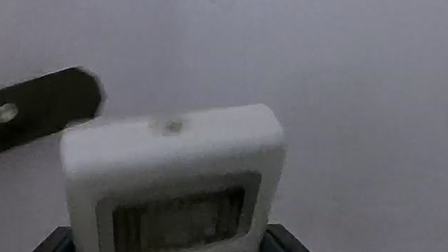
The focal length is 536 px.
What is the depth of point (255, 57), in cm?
21.2
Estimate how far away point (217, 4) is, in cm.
22.4
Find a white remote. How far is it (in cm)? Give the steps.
Pixel: (171, 237)
Endpoints: (77, 248), (264, 229)
Size in the image = sqrt((264 - 77)^2 + (248 - 229)^2) = 188 px
Actual size ≈ 4.2 cm
Depth = focal length * actual size / size in the image = 536 * 4.2 / 188 = 12.0 cm
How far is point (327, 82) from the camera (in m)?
0.191
